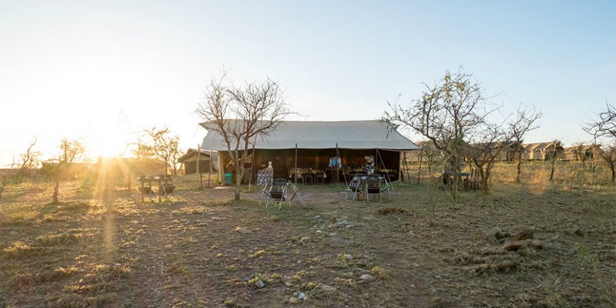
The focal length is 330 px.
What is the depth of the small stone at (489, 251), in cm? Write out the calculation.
Endpoints: (480, 251), (500, 251)
Real span ≈ 27.6 cm
Span in the image = 500 − 480 = 20 px
Depth = focal length × real span ÷ span in the image = 330 × 27.6 ÷ 20 = 455.4 cm
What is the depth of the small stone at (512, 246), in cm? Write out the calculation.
Endpoints: (502, 248), (526, 243)
Real span ≈ 35.1 cm
Span in the image = √((526 − 502)² + (248 − 243)²) = 25 px
Depth = focal length × real span ÷ span in the image = 330 × 35.1 ÷ 25 = 463.3 cm
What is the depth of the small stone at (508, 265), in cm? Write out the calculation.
Endpoints: (495, 267), (517, 264)
Real span ≈ 26.7 cm
Span in the image = √((517 − 495)² + (267 − 264)²) = 22 px
Depth = focal length × real span ÷ span in the image = 330 × 26.7 ÷ 22 = 400.5 cm
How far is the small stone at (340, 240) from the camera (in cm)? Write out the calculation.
Endpoints: (329, 238), (350, 241)
Real span ≈ 35.1 cm
Span in the image = √((350 − 329)² + (241 − 238)²) = 21 px
Depth = focal length × real span ÷ span in the image = 330 × 35.1 ÷ 21 = 551.6 cm
